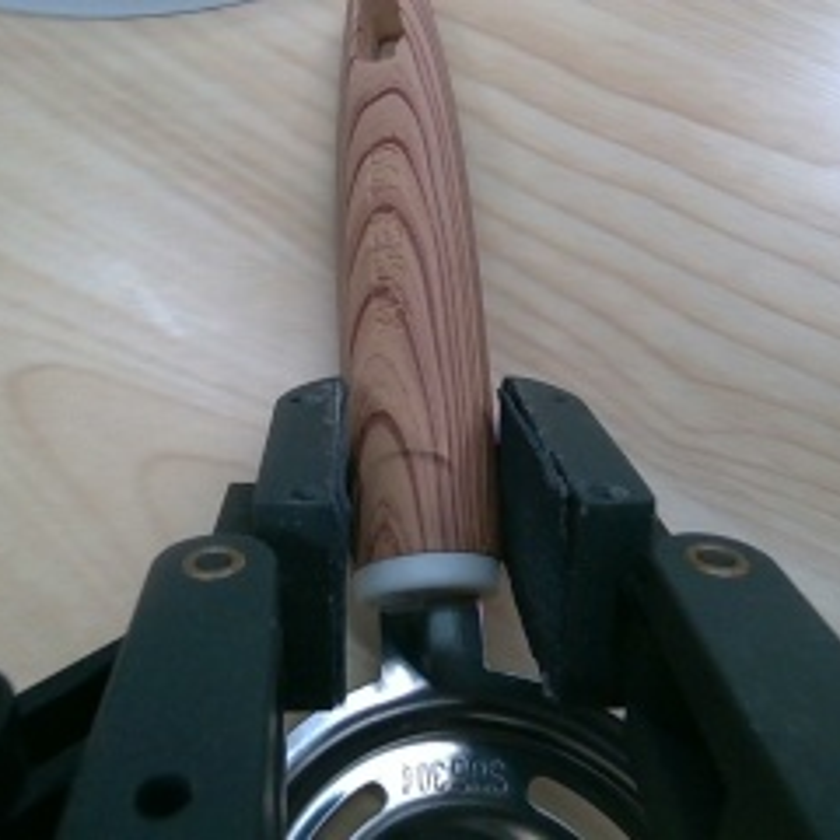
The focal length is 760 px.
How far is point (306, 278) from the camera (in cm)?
13.5
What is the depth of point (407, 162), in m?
0.105
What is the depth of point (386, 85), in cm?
11.4
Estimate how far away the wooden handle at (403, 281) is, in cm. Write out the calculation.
Actual size ≈ 1.8 cm
Endpoints: (341, 286), (477, 277)
Size in the image = √((477 − 341)² + (286 − 277)²) = 136 px
Distance = focal length × actual size / size in the image = 760 × 1.8 / 136 = 10.1 cm
